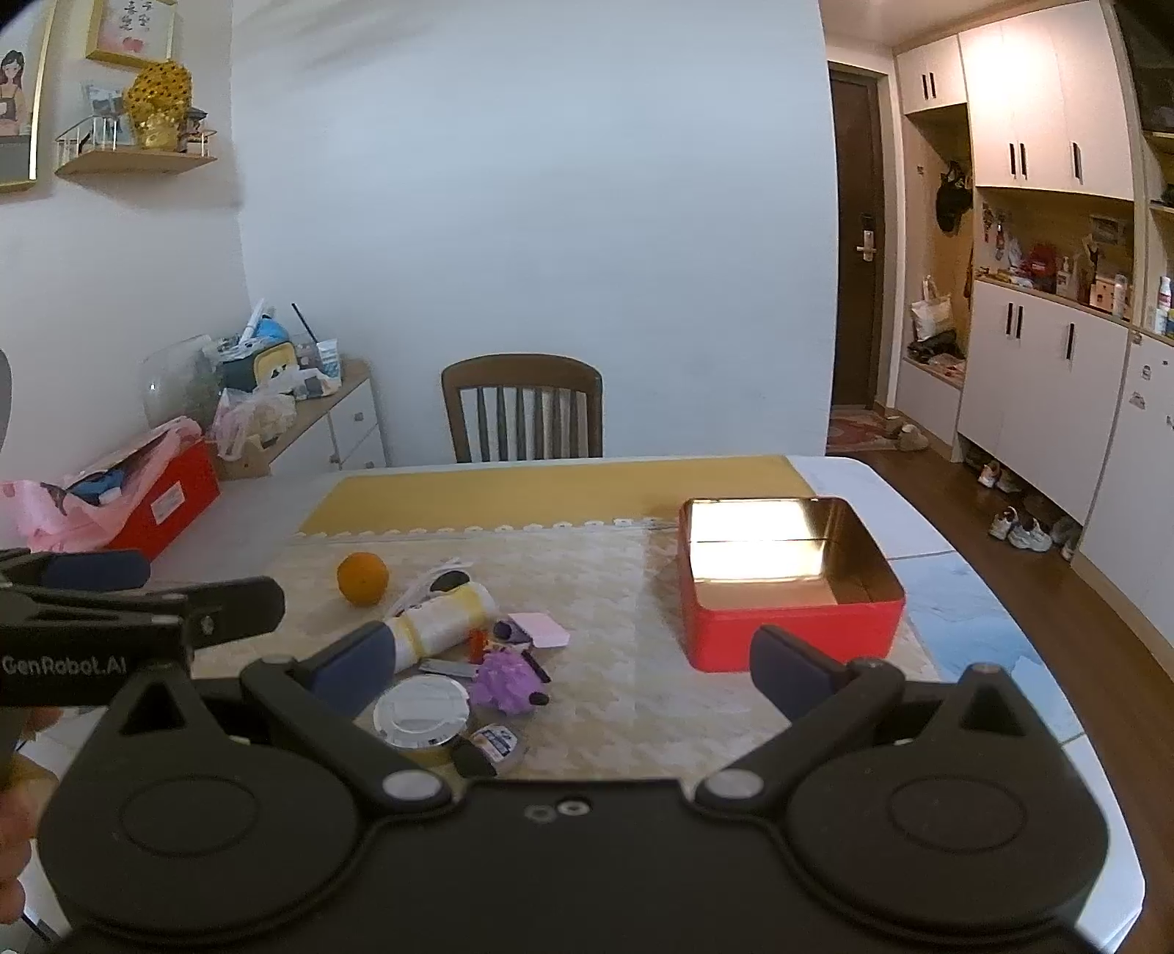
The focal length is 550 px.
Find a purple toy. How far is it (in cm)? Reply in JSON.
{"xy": [507, 684], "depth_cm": 37.5}
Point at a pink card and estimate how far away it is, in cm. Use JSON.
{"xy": [540, 627], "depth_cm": 46.0}
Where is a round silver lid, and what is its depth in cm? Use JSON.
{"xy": [422, 710], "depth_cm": 37.2}
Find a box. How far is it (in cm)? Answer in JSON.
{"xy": [800, 564], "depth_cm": 54.7}
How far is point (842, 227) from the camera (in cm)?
254.8
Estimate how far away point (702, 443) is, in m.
1.515
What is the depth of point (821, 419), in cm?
147.9
